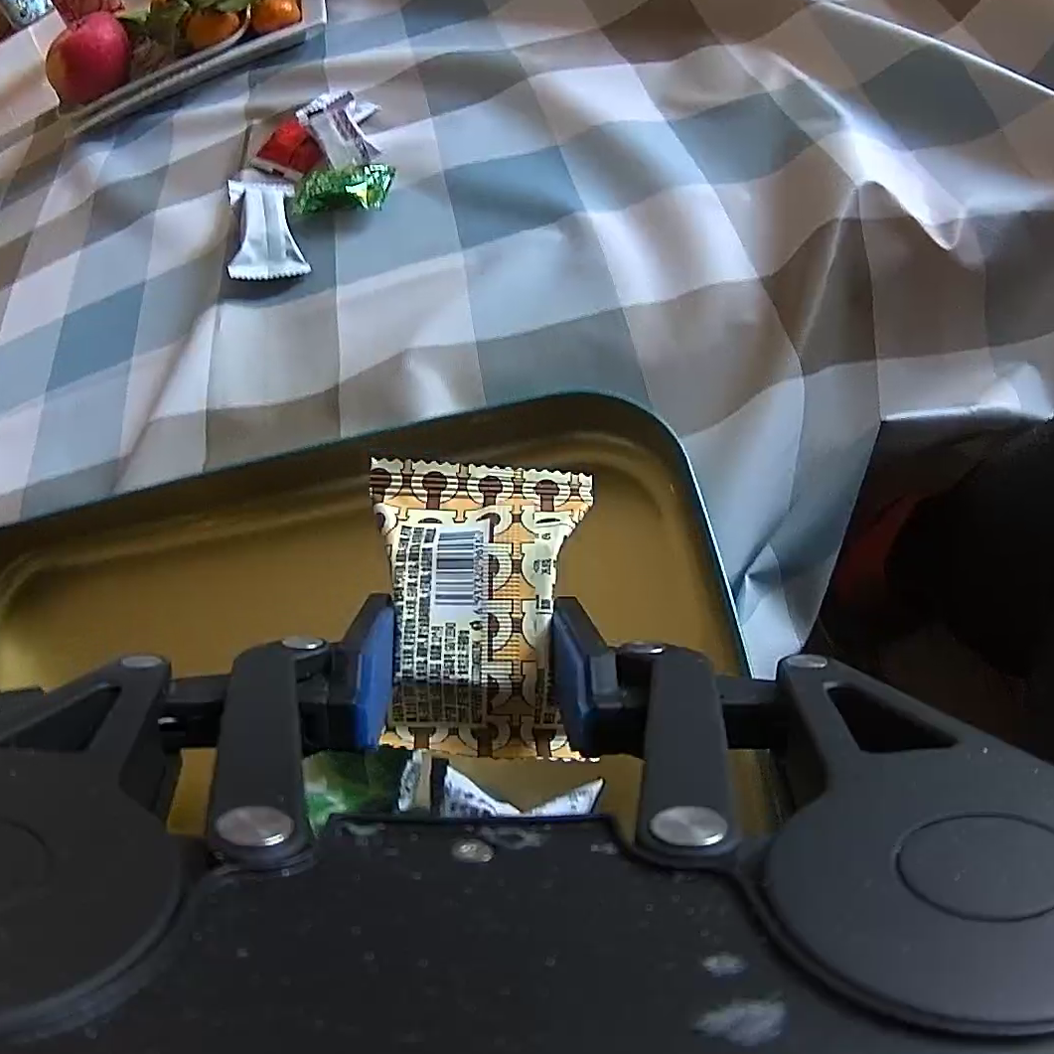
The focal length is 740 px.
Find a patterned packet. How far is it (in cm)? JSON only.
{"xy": [475, 535], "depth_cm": 14.4}
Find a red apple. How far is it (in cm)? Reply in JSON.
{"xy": [88, 61], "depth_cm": 47.2}
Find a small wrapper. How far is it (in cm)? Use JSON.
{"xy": [270, 253], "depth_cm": 35.6}
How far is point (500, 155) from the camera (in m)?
0.379
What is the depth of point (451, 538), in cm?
14.3
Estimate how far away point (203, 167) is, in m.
0.452
